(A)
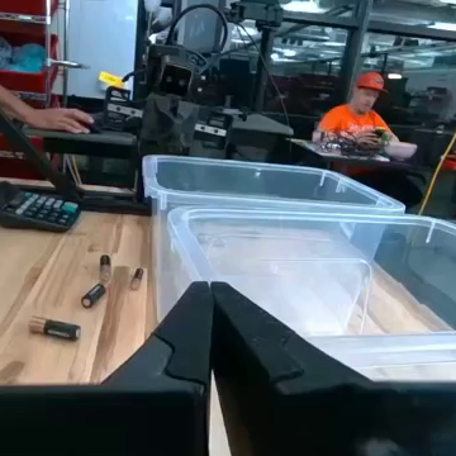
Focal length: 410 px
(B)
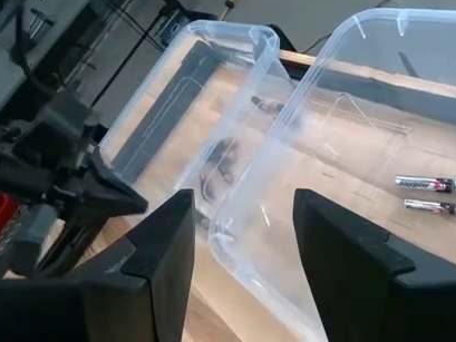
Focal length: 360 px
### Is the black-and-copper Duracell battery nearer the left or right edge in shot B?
Right

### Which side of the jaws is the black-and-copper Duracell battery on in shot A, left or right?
Left

